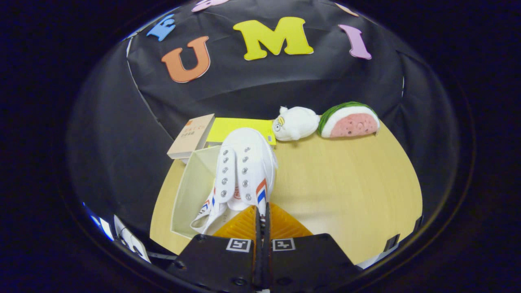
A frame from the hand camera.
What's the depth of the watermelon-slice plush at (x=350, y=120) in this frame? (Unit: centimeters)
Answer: Roughly 39.6 cm.
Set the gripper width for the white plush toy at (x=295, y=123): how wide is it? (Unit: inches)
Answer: Roughly 6.9 in.
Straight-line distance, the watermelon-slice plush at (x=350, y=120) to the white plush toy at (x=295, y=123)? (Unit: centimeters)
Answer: Roughly 21.2 cm.
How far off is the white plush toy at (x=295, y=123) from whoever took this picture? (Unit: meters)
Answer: Roughly 0.451 m.
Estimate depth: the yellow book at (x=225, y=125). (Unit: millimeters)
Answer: Roughly 501 mm.
